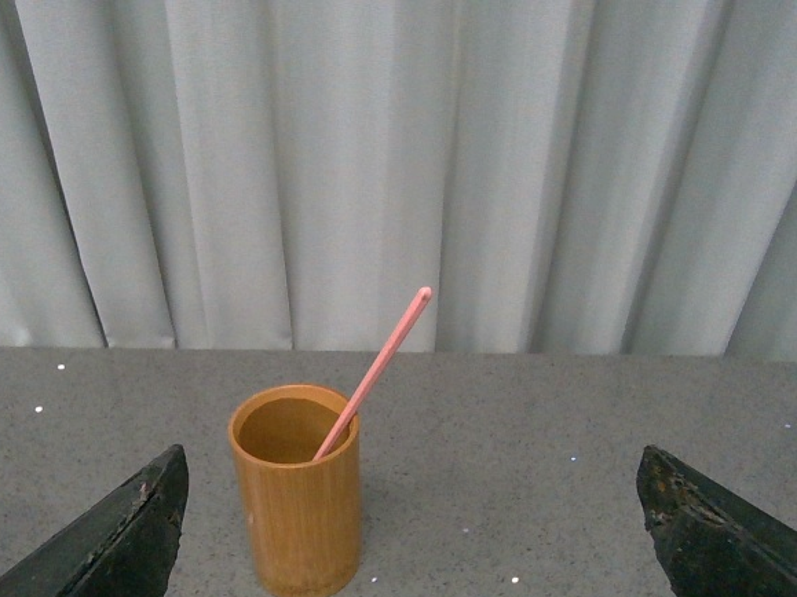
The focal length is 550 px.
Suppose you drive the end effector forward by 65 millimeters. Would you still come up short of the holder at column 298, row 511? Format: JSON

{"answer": true}

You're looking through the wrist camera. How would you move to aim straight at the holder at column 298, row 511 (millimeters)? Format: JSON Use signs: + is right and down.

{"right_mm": -44, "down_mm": 183}

